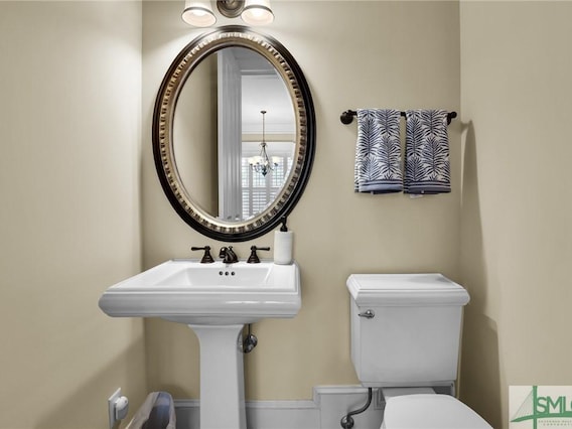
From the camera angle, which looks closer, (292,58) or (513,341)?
(513,341)

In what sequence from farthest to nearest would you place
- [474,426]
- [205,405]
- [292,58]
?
[292,58] > [205,405] > [474,426]

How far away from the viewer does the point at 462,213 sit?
5.05 ft

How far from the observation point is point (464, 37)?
4.95ft

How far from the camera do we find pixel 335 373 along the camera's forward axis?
157 centimetres

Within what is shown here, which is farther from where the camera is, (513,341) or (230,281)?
(230,281)

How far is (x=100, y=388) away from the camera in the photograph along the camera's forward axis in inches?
48.9

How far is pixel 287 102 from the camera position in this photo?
1.57 m

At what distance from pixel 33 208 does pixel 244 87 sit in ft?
3.26

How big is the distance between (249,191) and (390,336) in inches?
34.3

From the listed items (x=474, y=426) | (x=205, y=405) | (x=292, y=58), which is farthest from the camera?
(x=292, y=58)

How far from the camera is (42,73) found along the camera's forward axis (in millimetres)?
1006

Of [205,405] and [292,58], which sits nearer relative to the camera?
[205,405]

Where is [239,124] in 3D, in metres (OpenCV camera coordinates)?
(-0.22, -0.42, 1.57)

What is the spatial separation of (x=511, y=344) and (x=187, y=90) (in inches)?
66.7

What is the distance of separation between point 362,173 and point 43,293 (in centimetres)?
119

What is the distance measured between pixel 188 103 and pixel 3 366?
1.21 metres

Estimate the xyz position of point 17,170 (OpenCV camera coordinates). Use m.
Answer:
(-0.73, -0.12, 0.92)

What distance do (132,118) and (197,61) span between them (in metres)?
0.40

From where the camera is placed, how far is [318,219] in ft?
5.16

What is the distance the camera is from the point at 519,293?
3.69 feet

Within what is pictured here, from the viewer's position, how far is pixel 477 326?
55.6 inches

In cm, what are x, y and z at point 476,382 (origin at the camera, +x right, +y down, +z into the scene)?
(81, 71, 141)
